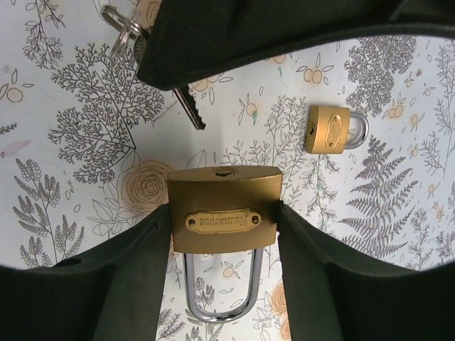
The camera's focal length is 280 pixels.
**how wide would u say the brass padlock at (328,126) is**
3.6 centimeters

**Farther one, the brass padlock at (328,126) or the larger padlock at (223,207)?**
The brass padlock

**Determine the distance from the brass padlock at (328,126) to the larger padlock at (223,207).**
11.9 centimeters

